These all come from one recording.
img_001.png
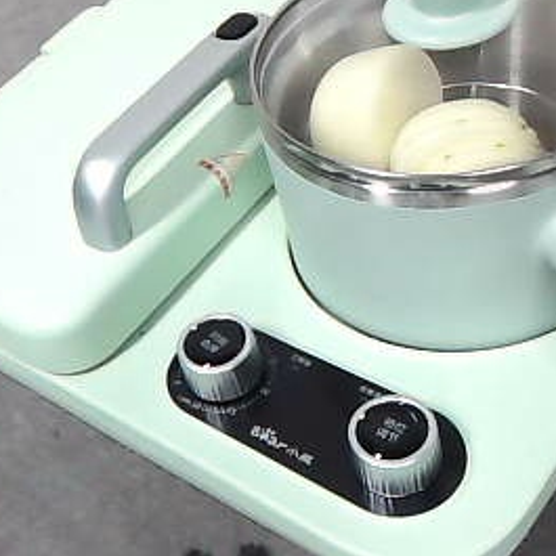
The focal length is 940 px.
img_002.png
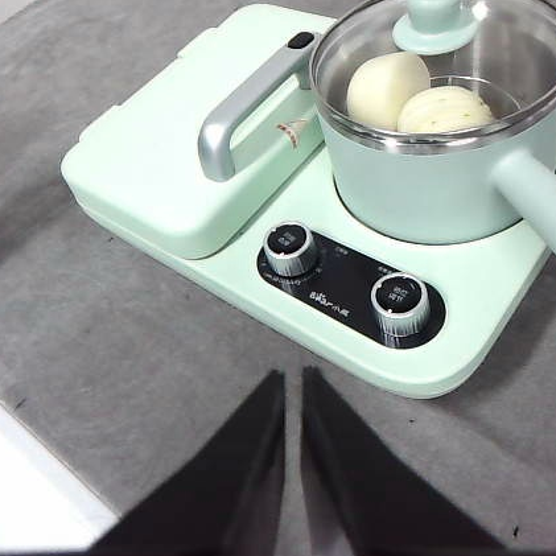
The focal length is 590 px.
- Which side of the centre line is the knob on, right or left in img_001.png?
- Right.
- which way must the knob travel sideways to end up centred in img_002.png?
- Left.
